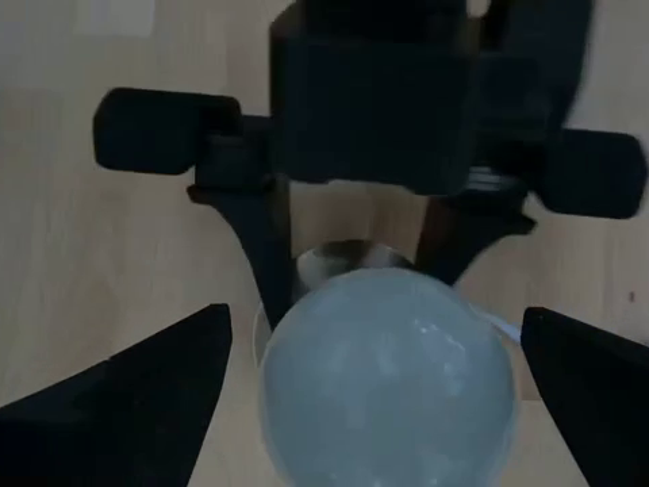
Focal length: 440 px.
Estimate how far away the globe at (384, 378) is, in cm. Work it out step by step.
True size ≈ 5.6 cm
Opposite edges: (260, 378), (511, 378)
Apparent size = 511 − 260 = 251 px
Depth = focal length × true size ÷ apparent size = 440 × 5.6 ÷ 251 = 9.8 cm
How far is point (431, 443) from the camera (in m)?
0.09
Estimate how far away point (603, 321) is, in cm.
23.4
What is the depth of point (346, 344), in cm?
9.2
